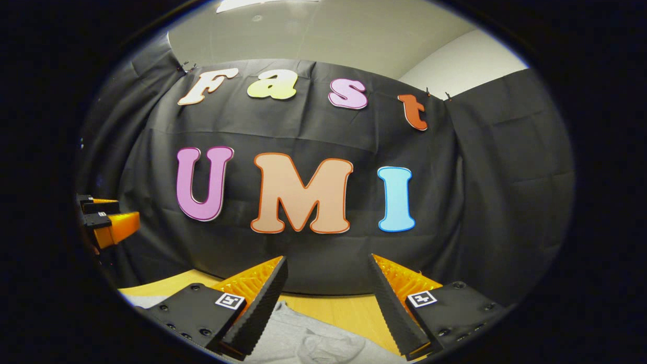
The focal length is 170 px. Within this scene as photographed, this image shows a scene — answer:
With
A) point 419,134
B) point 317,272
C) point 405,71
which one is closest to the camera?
point 317,272

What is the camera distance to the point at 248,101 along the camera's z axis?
65.0 cm

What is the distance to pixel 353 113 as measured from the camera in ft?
2.490

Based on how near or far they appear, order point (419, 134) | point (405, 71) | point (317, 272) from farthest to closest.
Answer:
point (405, 71)
point (419, 134)
point (317, 272)

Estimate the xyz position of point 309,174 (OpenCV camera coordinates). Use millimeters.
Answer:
(-54, -34, 629)

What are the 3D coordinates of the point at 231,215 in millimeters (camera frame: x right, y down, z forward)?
(-342, 140, 542)

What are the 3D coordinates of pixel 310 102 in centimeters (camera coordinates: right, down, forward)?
(-6.6, -44.2, 73.0)

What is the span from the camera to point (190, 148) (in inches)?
20.64

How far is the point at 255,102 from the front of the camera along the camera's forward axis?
2.159 feet

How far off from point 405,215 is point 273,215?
0.537 meters

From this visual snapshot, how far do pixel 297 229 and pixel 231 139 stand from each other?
48.7 cm

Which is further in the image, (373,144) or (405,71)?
(405,71)

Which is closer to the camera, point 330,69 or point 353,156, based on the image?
point 353,156

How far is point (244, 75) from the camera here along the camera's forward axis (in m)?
0.662

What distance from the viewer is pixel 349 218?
0.620 metres

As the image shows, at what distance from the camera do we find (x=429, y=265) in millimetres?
573

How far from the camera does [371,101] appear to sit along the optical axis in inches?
31.87

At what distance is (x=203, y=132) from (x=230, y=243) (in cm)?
53.6

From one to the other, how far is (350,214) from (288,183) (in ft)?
0.885

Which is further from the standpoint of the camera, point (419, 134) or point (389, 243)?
point (419, 134)

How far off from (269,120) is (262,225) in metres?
0.494

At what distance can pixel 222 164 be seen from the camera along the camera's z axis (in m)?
0.560

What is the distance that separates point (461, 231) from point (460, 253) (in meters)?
0.138
